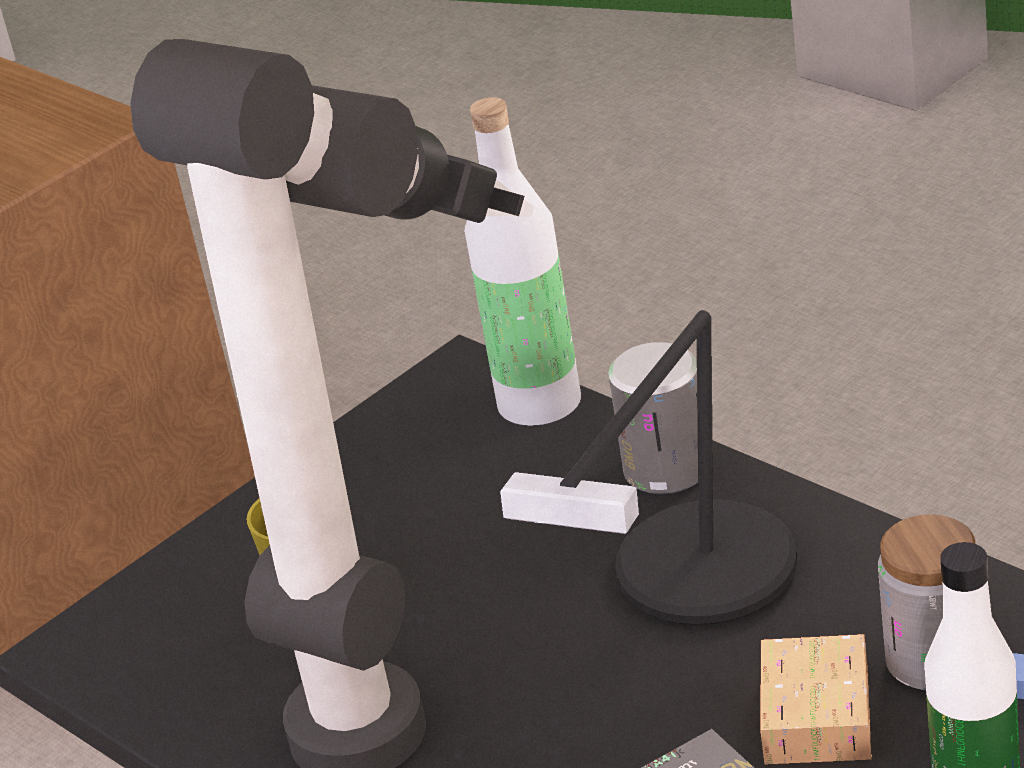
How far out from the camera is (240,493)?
2.169 m

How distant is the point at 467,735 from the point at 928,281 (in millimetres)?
2014

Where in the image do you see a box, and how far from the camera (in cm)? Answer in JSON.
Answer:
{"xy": [814, 700], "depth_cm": 179.4}

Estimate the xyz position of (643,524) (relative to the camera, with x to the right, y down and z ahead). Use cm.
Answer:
(10.7, 11.5, 202.0)

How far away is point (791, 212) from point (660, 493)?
193.4 cm

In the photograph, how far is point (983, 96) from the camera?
4.157 metres

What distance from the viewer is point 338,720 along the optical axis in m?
1.838

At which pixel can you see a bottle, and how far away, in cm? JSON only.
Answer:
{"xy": [520, 290], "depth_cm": 210.6}

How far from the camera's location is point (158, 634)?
2.025 meters

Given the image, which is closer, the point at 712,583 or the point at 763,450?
the point at 712,583

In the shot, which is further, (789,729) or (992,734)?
(789,729)

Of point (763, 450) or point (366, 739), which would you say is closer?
point (366, 739)

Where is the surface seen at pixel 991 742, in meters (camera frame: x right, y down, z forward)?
(0.321, 0.240, 1.652)

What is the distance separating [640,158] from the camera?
13.639ft

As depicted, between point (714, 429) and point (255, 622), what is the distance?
1767 mm

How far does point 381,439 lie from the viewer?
220.4 centimetres

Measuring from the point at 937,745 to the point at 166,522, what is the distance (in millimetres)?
1896

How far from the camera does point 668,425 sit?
2.033 metres

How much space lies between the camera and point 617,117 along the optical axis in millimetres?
4285
